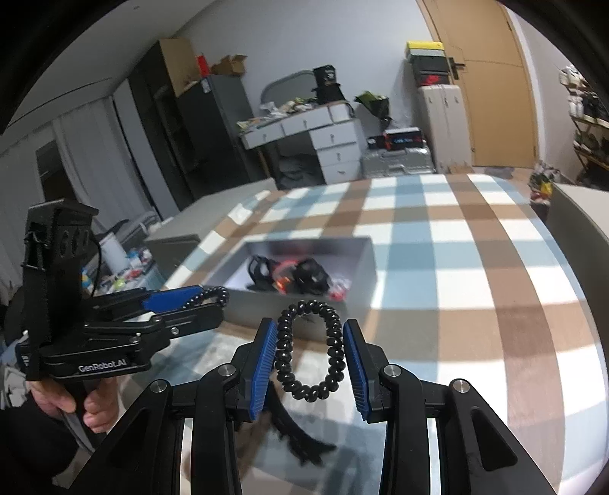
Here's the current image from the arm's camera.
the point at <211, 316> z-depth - 0.16m
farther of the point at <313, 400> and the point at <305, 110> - The point at <305, 110>
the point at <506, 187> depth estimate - 0.36m
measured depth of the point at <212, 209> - 0.67m
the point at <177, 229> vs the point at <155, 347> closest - The point at <155, 347>
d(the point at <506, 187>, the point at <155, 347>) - 0.62m
